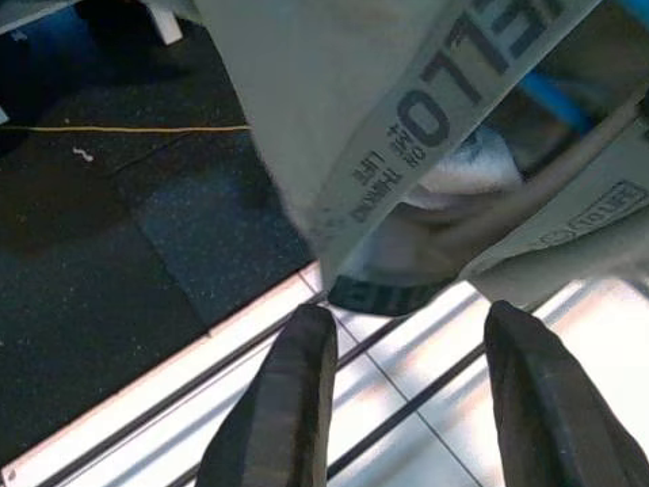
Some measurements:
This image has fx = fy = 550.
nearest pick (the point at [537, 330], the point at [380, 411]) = The point at [537, 330]
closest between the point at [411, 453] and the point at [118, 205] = The point at [411, 453]
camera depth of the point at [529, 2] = 142 mm
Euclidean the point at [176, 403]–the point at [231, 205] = 368 mm
